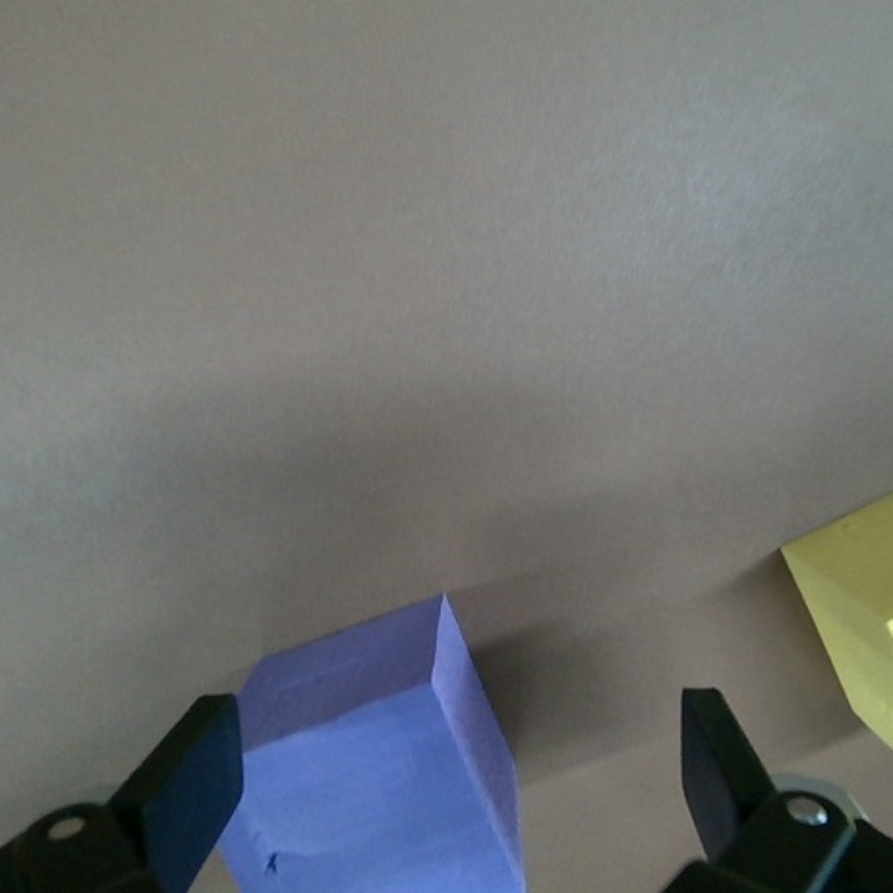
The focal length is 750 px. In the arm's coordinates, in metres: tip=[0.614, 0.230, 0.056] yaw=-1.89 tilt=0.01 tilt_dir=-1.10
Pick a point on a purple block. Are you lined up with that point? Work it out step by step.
Purple block: pixel (379, 768)
Going straight down, the gripper lands at: (471, 610)
Gap right in the image ≈ -0.019 m
Gap up in the image ≈ -0.017 m
Image right, in the arm's axes = (cos(yaw), sin(yaw)) = (cos(-1.89), sin(-1.89)) = (-0.314, -0.949)
Image up, in the arm's axes = (-sin(yaw), cos(yaw)) = (0.949, -0.314)
Move = gap right × image right + gap up × image up = -0.019 × (-0.314, -0.949) + (-0.017) × (0.949, -0.314) = (-0.010, 0.023) m
New position = tip + move = (0.614, 0.230) + (-0.010, 0.023) = (0.604, 0.253) m
Length of the move = √((-0.010)² + 0.023²) = 0.025 m
Lined up (within 0.02 m)? 0.025 ≥ 0.02, so no
